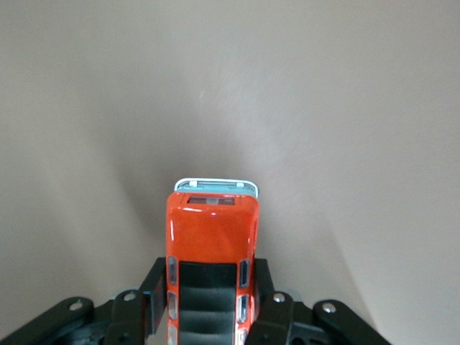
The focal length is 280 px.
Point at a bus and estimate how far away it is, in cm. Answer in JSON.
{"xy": [211, 212], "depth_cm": 13.4}
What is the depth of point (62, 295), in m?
0.26
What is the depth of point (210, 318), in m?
0.14
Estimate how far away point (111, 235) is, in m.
0.25
